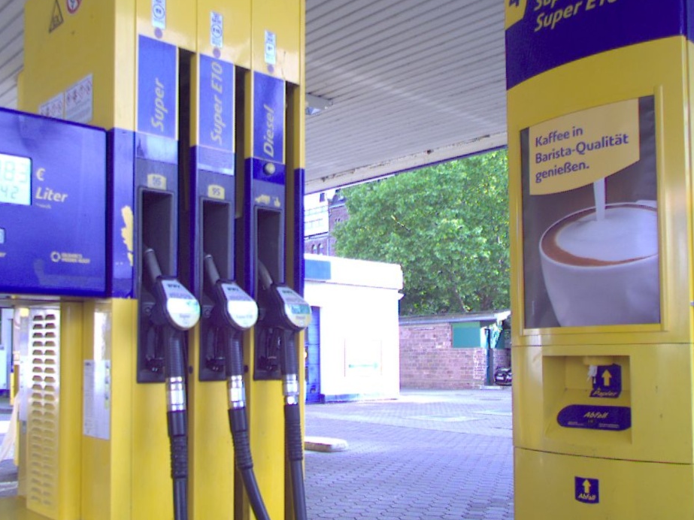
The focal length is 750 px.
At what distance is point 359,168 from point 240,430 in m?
5.68

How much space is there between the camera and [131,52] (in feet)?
5.38

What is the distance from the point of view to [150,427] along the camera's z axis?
573 inches

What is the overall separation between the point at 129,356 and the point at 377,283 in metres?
8.66

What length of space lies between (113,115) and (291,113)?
0.40 meters

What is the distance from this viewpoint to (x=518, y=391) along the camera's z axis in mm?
3887

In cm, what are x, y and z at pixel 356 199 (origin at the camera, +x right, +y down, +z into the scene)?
(41, -319, 4235)

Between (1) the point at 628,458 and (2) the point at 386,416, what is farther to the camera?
(2) the point at 386,416

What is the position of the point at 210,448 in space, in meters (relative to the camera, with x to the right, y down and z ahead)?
(-1.88, 2.50, 10.00)

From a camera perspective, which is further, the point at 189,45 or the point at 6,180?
the point at 189,45

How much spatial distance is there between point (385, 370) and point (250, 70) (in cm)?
2414

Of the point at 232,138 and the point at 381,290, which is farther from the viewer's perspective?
the point at 381,290

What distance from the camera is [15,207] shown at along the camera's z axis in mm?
1455

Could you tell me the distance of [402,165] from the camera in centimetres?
1335

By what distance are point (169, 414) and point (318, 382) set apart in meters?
5.95

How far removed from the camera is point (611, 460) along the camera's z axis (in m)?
11.2

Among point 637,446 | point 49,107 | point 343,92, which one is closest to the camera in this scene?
point 49,107

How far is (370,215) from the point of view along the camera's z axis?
40053 mm

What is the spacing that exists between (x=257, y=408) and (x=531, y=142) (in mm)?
7369

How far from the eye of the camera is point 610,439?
1454 cm

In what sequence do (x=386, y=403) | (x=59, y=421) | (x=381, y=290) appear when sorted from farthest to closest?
(x=381, y=290) > (x=386, y=403) > (x=59, y=421)

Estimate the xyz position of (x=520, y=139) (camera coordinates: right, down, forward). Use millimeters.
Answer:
(868, -582, 4003)

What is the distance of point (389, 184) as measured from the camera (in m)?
39.6
